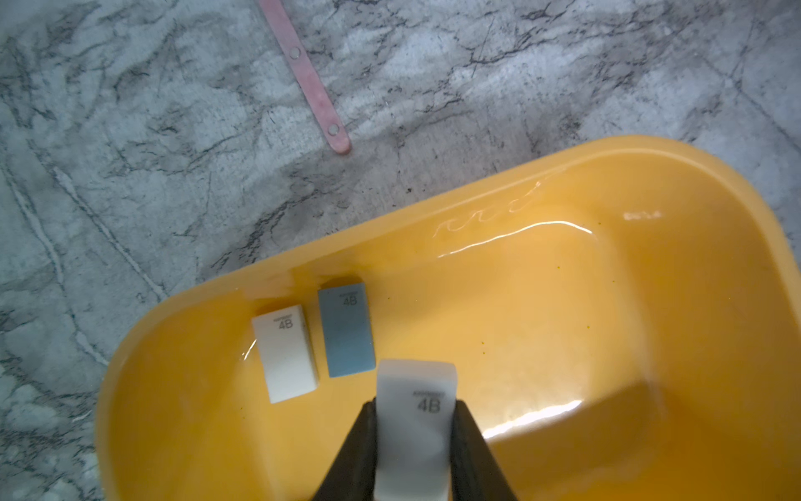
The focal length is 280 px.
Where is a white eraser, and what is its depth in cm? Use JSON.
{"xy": [411, 433], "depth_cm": 7.8}
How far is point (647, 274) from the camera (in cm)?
13.6
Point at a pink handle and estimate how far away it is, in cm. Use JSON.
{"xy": [311, 82], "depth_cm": 15.0}
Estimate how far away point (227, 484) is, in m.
0.14
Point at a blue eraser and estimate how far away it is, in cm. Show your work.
Position in the image: (347, 332)
Opposite edges: (340, 286), (353, 374)
Apparent size = √((353 − 340)² + (374 − 286)²) = 89 px
Real size ≈ 4.4 cm
Distance = focal length × real size ÷ apparent size = 280 × 4.4 ÷ 89 = 13.8 cm
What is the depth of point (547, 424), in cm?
14.9
